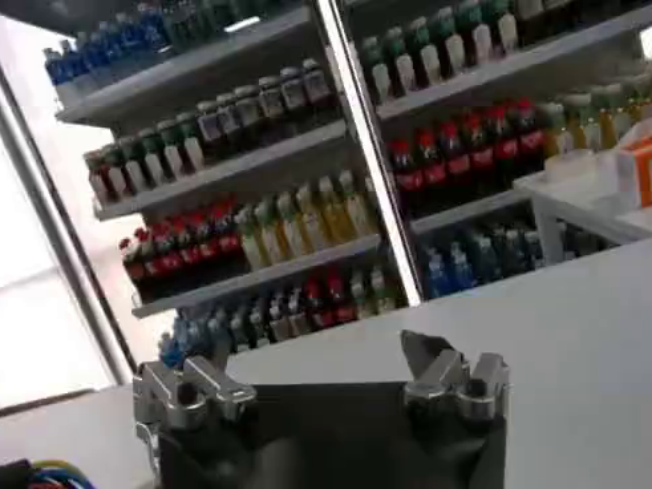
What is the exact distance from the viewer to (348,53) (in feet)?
3.79

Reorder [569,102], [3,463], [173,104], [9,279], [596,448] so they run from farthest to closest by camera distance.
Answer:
[9,279] → [173,104] → [569,102] → [3,463] → [596,448]

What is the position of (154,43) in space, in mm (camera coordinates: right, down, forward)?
(-546, -638, 1379)

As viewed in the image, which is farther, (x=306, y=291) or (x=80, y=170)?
(x=80, y=170)

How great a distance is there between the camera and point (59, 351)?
2.35 m

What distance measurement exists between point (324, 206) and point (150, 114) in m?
0.83

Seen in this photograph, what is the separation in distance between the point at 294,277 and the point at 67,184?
1.30 metres

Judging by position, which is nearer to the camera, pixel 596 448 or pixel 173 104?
pixel 596 448

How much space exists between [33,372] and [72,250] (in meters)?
0.83

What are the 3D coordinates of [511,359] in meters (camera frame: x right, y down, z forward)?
(0.186, 0.116, 0.447)

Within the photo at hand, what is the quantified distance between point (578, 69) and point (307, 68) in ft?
3.06

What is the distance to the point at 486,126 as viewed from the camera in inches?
51.48

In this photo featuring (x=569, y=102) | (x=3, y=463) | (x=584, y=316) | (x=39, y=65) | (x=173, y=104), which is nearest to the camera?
(x=584, y=316)

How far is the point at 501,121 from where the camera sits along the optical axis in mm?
1293

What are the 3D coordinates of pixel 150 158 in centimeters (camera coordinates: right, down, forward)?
(-57.4, -27.9, 141.6)

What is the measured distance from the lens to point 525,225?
142.1 centimetres

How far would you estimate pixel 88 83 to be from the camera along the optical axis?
1430mm

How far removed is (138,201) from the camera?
142.8 centimetres

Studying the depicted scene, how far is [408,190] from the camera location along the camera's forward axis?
4.400 feet

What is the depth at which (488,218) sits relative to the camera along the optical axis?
4.943ft

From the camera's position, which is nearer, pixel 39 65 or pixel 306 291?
pixel 306 291

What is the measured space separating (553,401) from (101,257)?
2.22 metres

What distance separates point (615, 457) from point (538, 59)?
1.21 metres
